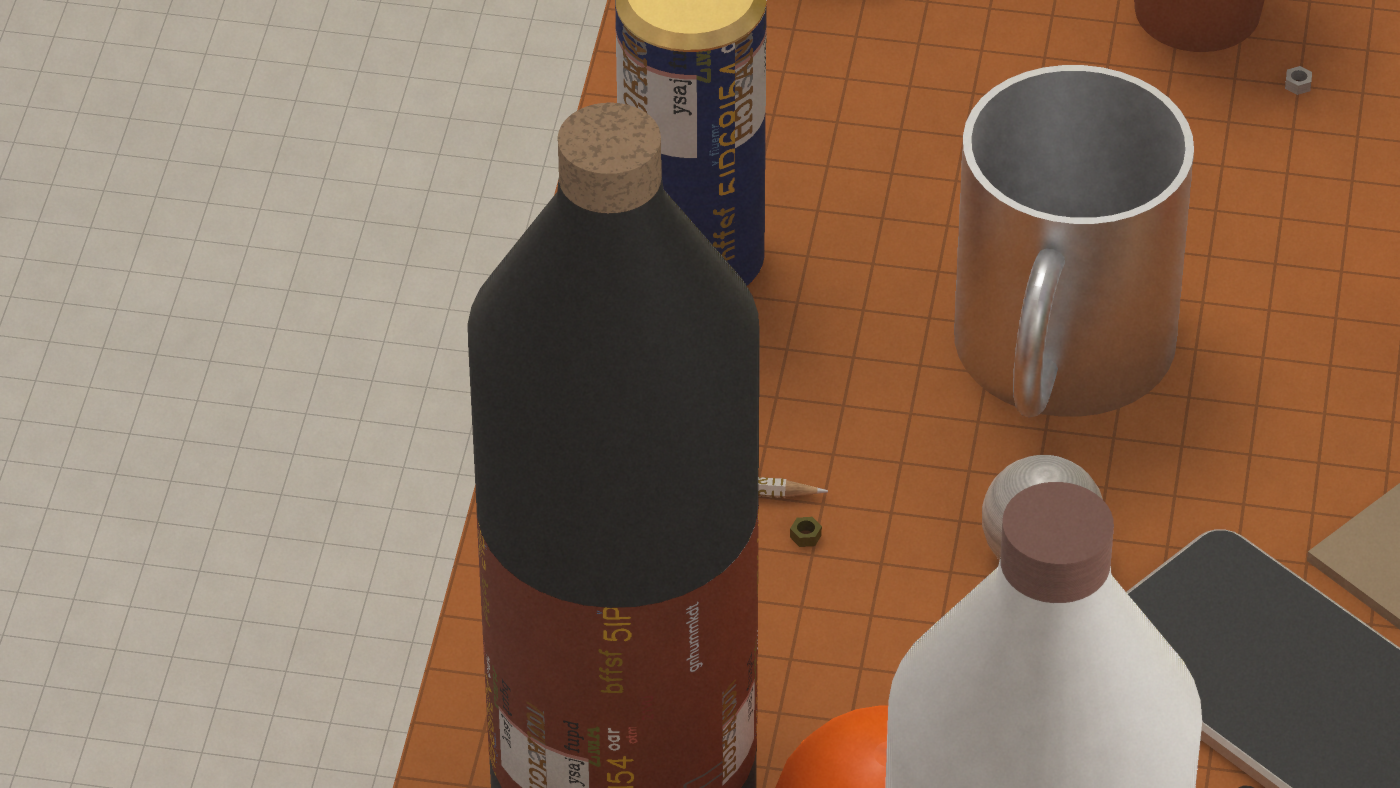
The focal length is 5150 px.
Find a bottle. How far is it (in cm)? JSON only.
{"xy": [617, 483], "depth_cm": 153.5}
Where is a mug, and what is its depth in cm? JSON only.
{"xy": [1070, 278], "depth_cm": 179.4}
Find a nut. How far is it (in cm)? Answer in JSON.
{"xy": [1301, 84], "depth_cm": 195.7}
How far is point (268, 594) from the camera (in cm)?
271.5
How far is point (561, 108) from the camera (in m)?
2.97
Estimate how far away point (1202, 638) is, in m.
1.76
